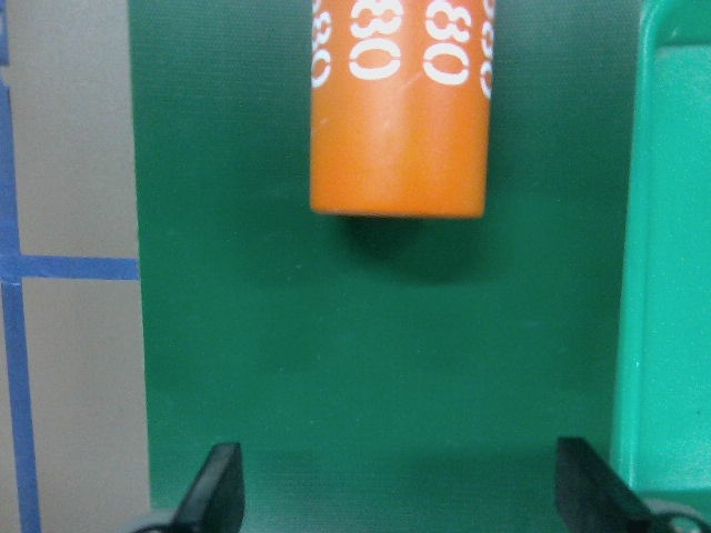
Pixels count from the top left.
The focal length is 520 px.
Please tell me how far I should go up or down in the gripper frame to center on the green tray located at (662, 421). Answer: 0.8 inches down
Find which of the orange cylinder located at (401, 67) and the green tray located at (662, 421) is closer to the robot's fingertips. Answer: The orange cylinder
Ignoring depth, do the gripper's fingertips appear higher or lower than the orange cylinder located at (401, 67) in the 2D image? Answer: Lower
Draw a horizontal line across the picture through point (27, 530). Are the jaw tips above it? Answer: Yes
